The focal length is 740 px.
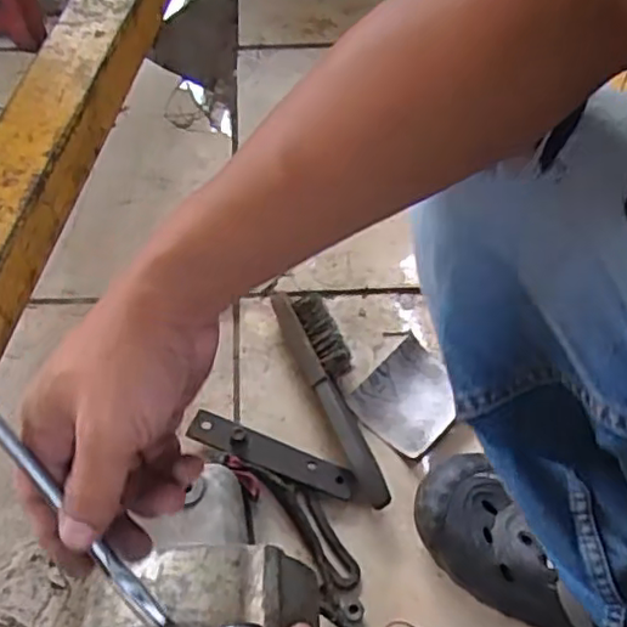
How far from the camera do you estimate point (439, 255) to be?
0.374 m

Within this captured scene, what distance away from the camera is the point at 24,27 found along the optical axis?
3.088 feet

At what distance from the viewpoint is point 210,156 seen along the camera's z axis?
0.885 m

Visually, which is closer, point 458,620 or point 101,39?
point 458,620

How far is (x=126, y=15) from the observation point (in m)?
0.753

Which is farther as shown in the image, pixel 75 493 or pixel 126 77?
pixel 126 77

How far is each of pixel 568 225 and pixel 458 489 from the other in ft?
1.103

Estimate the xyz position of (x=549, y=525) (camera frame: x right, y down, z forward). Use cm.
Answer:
(14.7, 13.2, 46.8)

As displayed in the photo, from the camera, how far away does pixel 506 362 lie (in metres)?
0.386

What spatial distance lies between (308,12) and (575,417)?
814mm

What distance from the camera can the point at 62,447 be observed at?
0.332 m

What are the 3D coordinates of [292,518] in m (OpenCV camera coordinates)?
(-0.019, 0.179, 0.651)

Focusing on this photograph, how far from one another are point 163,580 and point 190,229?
0.217m

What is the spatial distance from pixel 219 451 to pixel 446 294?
352 mm

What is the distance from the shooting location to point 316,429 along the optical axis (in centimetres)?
71.3

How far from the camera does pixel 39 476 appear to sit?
0.329 metres

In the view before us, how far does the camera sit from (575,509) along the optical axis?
475mm

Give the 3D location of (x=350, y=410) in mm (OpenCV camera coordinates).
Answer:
(35, 91, 698)

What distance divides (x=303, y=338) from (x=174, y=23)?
1.813 ft

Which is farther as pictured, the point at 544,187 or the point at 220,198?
the point at 544,187

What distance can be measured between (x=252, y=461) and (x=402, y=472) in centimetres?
13.9

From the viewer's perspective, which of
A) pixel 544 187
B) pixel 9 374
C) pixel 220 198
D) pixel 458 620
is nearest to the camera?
pixel 220 198

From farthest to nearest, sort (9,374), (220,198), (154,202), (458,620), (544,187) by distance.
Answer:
1. (154,202)
2. (9,374)
3. (458,620)
4. (544,187)
5. (220,198)
